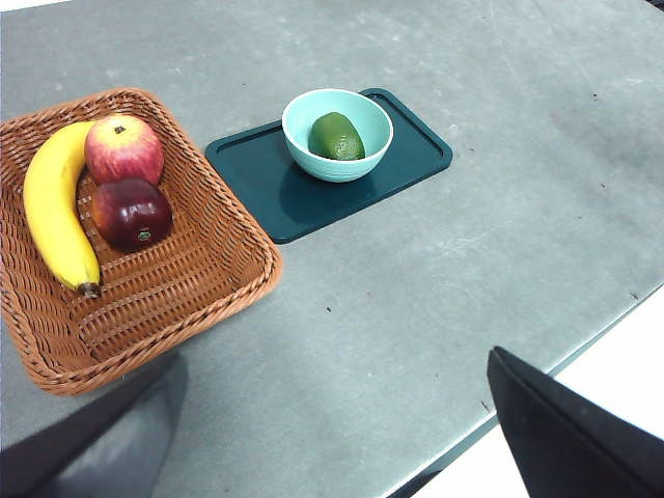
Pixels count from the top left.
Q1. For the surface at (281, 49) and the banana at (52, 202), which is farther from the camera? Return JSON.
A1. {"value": "surface at (281, 49)"}

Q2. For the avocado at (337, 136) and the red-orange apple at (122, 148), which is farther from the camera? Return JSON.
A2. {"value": "avocado"}

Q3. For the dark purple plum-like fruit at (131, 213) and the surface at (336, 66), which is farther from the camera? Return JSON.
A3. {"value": "surface at (336, 66)"}

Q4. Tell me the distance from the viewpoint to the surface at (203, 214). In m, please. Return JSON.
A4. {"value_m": 0.44}

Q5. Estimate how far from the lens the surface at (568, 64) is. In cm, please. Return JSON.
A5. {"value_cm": 73}

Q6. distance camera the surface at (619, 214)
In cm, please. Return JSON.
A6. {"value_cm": 55}

